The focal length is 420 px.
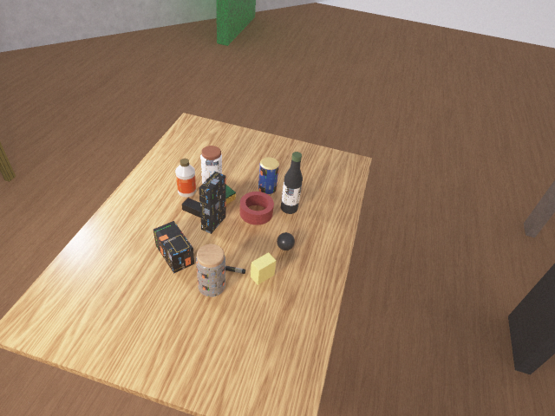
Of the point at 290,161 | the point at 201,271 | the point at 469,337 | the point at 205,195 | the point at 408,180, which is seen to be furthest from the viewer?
the point at 408,180

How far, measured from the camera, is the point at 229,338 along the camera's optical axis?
3.574 feet

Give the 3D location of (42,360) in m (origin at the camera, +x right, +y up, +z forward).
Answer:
(-0.575, -0.374, 1.024)

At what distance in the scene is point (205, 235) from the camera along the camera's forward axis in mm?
1334

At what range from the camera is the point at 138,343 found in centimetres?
105.8

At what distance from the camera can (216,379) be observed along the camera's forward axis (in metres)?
1.011

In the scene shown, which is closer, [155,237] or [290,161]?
[155,237]

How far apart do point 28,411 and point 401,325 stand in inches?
63.10

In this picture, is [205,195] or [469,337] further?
[469,337]

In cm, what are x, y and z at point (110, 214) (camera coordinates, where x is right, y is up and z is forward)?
(-54.2, -2.1, 136.3)

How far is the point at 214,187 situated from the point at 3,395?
1.244 meters

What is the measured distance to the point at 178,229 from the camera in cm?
124.0

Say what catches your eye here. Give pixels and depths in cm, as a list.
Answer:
- can (268, 175): 142.9 cm
- box (212, 202): 125.9 cm

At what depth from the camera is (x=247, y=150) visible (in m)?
1.671

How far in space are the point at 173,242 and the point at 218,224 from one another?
200 millimetres

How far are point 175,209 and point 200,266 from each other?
37.9cm

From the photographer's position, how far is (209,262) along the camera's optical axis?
1076 mm

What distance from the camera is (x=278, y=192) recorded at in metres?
1.507
